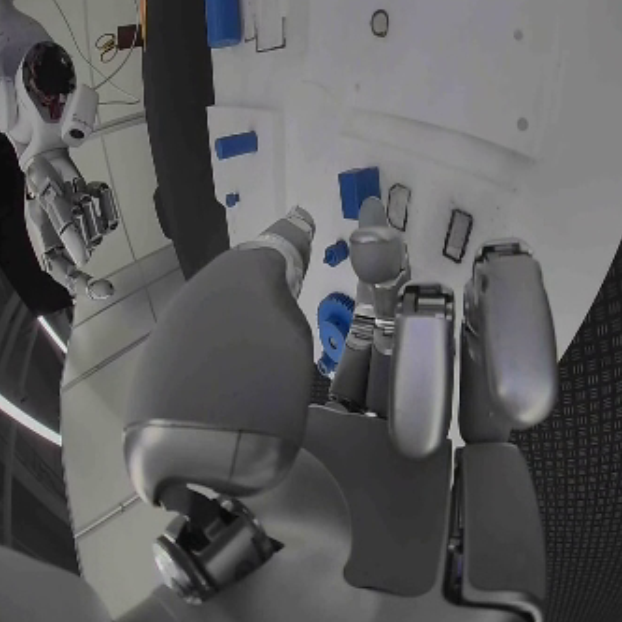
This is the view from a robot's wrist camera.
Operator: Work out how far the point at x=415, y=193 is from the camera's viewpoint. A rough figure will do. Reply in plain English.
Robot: The depth of the point at x=415, y=193 is 0.12 m.
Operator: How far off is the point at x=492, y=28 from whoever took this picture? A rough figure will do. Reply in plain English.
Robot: The camera sees the point at x=492, y=28 at a depth of 0.06 m.
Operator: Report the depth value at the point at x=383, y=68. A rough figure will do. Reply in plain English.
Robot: The range from the camera to the point at x=383, y=68 is 0.10 m.
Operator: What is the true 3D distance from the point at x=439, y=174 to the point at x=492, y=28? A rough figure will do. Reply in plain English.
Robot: The vector from the point at x=439, y=174 to the point at x=492, y=28 has a length of 0.06 m.
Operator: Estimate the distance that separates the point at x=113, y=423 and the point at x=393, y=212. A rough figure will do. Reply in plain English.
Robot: The point at x=393, y=212 lies at a distance from the point at x=113, y=423 of about 1.67 m.
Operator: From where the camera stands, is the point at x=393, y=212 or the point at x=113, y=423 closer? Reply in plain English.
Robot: Measured from the camera, the closer of the point at x=393, y=212 and the point at x=113, y=423 is the point at x=393, y=212.
